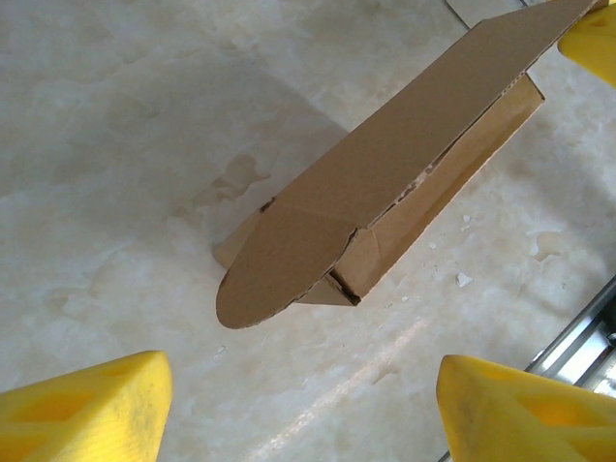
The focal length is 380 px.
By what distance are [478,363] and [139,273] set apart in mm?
231

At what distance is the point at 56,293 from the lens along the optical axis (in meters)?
0.240

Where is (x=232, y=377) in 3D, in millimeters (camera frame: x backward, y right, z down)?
(-266, -53, 103)

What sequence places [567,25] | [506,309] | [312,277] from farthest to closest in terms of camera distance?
[506,309]
[567,25]
[312,277]

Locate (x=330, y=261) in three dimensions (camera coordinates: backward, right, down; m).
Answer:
(-0.103, 0.006, 0.008)

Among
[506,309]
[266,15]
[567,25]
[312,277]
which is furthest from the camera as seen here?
[506,309]

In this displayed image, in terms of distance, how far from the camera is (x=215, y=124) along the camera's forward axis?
0.961 ft

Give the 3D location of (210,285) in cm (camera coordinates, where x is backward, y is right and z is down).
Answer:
(-27.2, -7.0, 3.9)

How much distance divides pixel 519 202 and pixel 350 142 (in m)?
0.301

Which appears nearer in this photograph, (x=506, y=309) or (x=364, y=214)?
(x=364, y=214)

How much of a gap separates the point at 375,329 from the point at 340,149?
19.9 cm

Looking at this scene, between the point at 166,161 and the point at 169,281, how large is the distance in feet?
0.287

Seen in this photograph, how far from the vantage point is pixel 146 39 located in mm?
287

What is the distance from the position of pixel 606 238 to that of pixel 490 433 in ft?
1.454

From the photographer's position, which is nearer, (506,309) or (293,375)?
(293,375)

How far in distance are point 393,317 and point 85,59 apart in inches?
11.99

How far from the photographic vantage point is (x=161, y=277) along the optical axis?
26.2 centimetres

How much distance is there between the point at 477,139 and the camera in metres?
0.173

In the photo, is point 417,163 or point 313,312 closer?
point 417,163

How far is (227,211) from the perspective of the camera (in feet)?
0.934

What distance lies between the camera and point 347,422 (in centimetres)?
28.6

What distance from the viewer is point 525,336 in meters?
0.352

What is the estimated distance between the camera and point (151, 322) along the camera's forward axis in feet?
0.838
